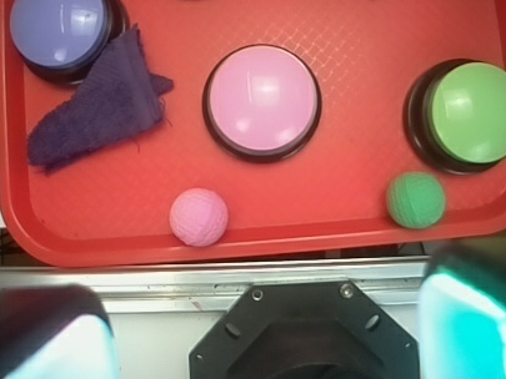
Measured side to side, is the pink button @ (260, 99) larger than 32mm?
Yep.
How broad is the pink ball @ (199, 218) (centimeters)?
4.1cm.
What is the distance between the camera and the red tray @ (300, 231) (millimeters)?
305mm.
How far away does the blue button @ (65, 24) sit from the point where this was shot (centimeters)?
28.7cm.
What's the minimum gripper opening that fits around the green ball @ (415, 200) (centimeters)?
4.0cm.
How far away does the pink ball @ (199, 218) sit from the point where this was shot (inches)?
11.2in.
